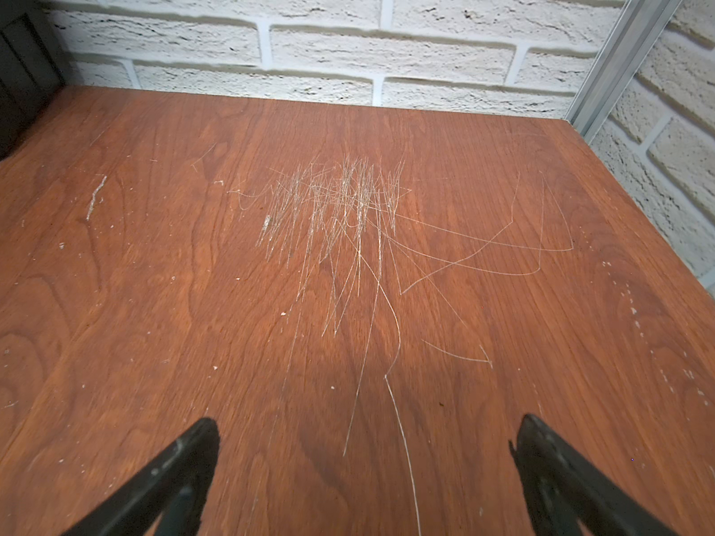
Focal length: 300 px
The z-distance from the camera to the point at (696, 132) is 24.8 centimeters.
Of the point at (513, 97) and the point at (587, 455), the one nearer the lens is the point at (587, 455).
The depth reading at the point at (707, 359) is 18.6 centimeters.
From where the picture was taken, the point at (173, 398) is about 15.7 centimeters away.
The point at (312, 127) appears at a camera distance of 31.7 centimeters.
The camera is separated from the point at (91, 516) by 6.5 centimeters.
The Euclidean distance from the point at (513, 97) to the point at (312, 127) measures 26.9 centimeters.
